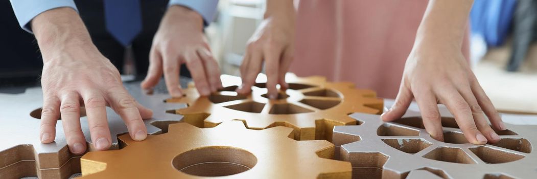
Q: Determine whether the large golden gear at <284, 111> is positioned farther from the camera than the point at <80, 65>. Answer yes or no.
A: Yes.
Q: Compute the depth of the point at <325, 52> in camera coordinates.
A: 139.2 centimeters.
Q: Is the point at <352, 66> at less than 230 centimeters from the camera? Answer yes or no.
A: Yes.
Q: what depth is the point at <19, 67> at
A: 119.3 centimeters.
